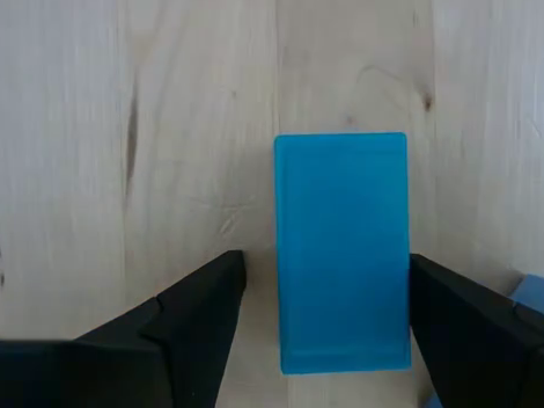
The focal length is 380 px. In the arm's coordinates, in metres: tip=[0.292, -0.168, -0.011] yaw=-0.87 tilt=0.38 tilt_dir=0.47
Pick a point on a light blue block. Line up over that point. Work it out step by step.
Light blue block: at (340, 170)
Spot straight below the gripper: (320, 268)
Error right in the picture ≈ 0.001 m
Error up in the picture ≈ 0.026 m
Picture right, in the arm's axes = (cos(yaw), sin(yaw)) = (cos(-0.87), sin(-0.87)) = (0.645, -0.764)
Picture up, in the arm's axes = (-sin(yaw), cos(yaw)) = (0.764, 0.645)
Move = error right × picture right + error up × picture up = 0.001 × (0.645, -0.764) + 0.026 × (0.764, 0.645) = (0.021, 0.016) m
Target = tip + move = (0.292, -0.168) + (0.021, 0.016) = (0.313, -0.152) m
Length of the move = √(0.021² + 0.016²) = 0.026 m
Lined up before moving (within 0.02 m)? 0.026 ≥ 0.02, so no
